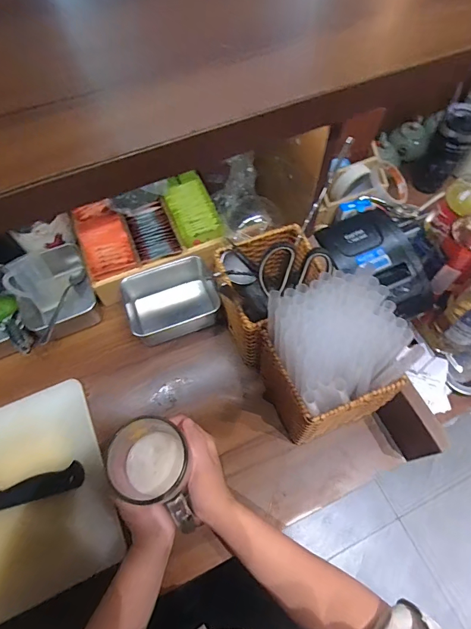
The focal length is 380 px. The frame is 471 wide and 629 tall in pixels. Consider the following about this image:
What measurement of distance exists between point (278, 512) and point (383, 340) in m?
0.270

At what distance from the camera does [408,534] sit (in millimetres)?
1133

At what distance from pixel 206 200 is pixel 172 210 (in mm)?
55

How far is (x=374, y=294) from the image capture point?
1.242ft

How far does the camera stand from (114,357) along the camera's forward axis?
0.581m

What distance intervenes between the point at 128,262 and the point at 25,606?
0.441 meters

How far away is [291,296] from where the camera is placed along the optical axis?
38.2 cm

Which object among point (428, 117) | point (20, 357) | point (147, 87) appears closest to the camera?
point (20, 357)

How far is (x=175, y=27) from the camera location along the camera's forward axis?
674 millimetres

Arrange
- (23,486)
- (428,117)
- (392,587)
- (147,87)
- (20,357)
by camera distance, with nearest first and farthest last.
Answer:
(23,486)
(20,357)
(147,87)
(428,117)
(392,587)

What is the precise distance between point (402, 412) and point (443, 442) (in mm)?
95

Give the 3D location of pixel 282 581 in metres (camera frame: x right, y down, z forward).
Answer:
(0.045, 0.256, 0.364)

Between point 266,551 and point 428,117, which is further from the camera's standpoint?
point 428,117

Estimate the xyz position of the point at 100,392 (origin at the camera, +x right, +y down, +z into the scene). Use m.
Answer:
(-0.202, 0.116, 0.564)

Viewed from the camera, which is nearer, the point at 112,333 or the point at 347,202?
the point at 112,333

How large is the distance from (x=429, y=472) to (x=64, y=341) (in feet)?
3.848

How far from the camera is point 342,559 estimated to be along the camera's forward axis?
111.9cm

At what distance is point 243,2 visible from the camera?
722 mm

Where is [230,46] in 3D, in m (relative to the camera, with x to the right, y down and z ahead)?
(-0.010, -0.538, 0.762)

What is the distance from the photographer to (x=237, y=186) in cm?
56.6

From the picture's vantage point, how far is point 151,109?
29.37 inches

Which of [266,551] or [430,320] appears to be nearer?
[266,551]

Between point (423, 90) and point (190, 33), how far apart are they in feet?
1.702
